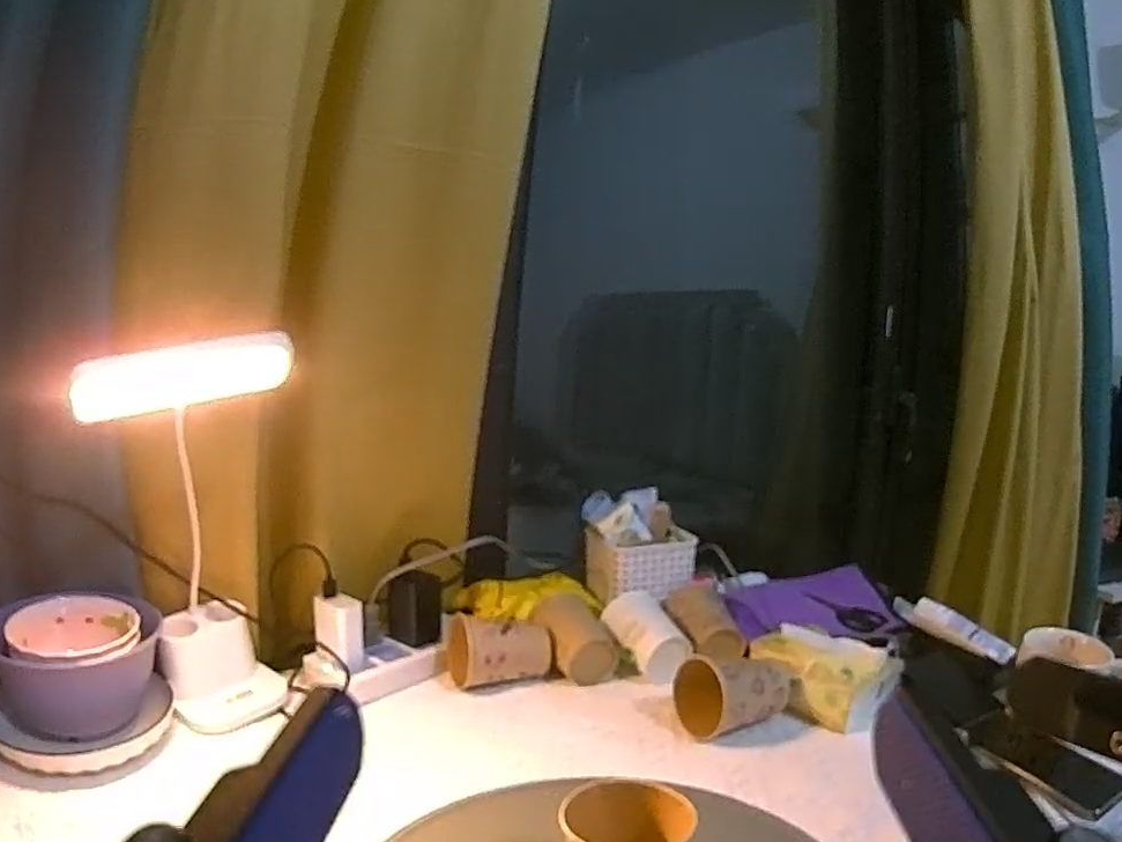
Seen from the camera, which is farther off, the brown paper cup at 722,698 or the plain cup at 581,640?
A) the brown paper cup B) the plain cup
B
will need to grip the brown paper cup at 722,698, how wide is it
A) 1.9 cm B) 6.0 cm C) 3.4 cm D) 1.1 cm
B
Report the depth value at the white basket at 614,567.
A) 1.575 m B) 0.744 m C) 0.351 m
B
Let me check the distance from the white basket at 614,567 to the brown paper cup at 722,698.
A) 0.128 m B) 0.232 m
B
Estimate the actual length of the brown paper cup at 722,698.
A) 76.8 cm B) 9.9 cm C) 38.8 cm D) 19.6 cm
B
